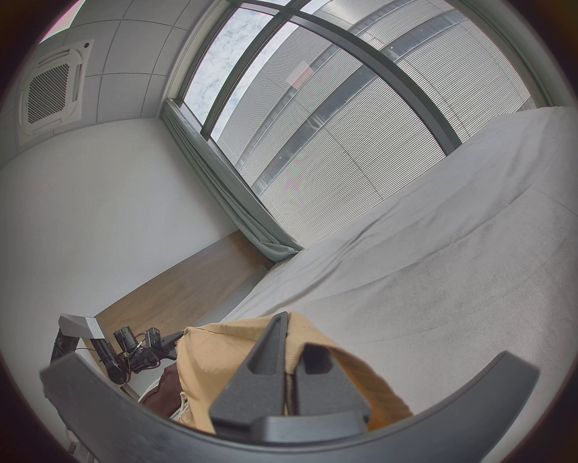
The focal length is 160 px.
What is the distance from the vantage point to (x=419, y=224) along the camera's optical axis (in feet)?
1.10

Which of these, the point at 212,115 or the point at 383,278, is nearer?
the point at 383,278

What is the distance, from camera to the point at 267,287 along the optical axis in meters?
0.89

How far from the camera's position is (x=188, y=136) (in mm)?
1286

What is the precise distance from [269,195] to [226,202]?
39.7 centimetres

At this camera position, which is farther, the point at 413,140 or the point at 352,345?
the point at 413,140

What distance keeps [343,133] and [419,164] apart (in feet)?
1.70

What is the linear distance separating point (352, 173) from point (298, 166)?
1.282ft

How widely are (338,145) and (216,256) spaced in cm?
118.8

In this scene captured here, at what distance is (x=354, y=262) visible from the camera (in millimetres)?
445

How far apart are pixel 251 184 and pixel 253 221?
331 millimetres

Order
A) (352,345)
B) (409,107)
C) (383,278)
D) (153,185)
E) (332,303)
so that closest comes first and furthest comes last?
(352,345), (383,278), (332,303), (409,107), (153,185)

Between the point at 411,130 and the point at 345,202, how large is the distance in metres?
0.64

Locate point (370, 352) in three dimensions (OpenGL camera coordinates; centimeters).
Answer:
(11.2, -16.5, -16.5)

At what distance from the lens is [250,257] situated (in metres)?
1.33

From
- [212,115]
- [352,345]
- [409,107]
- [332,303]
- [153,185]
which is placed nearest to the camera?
[352,345]

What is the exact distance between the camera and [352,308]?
0.905 ft

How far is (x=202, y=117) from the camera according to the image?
1418 millimetres

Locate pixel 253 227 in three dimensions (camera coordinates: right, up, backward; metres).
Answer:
(-0.301, 0.031, -1.292)

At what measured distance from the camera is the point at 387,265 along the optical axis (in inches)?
12.23

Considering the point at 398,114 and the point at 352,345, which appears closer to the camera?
the point at 352,345

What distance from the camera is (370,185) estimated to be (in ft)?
2.99

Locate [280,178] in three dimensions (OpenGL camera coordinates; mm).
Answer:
(-66, 410, -1186)
